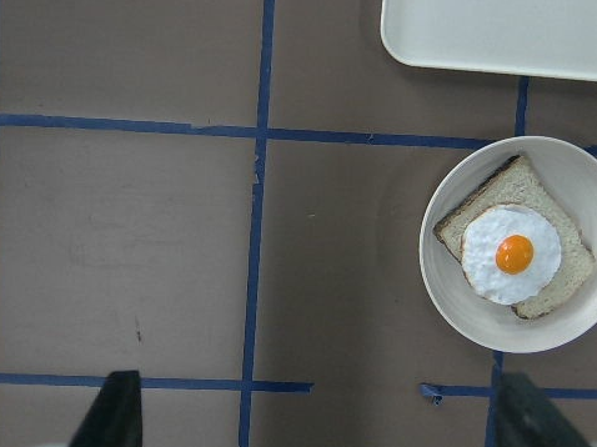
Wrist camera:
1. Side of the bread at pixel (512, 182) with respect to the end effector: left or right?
Right, that's it.
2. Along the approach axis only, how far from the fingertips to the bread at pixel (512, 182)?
Close to 36.7 cm.
